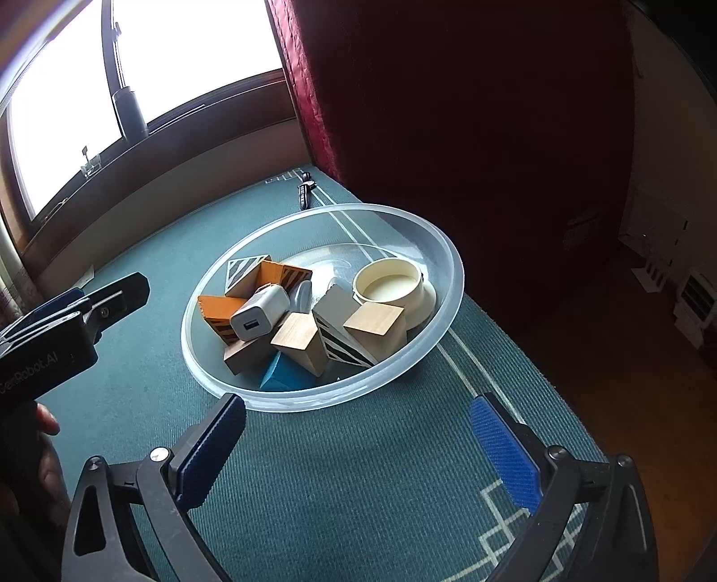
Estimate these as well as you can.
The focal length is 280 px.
Pixel (288, 534) is how far from pixel (327, 440)? Report lengths in cm. Tell me briefly. The distance separating pixel (327, 440) and pixel (288, 534) is roughly 6.2cm.
For this image, is pixel (296, 470) less than 6cm away from the camera? No.
pixel (288, 534) or pixel (408, 156) nearer to camera
Tell me briefly. Of pixel (288, 534) and pixel (408, 156), the camera is closer to pixel (288, 534).
Estimate the depth separation of pixel (231, 141) relative to pixel (428, 533). Report lengths in cm. Tell me briefly. Compared with pixel (428, 533), pixel (231, 141) is farther from the lens by 41.7cm.
Depth of pixel (327, 440) from the viewer? Report lengths in cm. Tell me briefly. Pixel (327, 440) has a depth from the camera of 14.7cm.
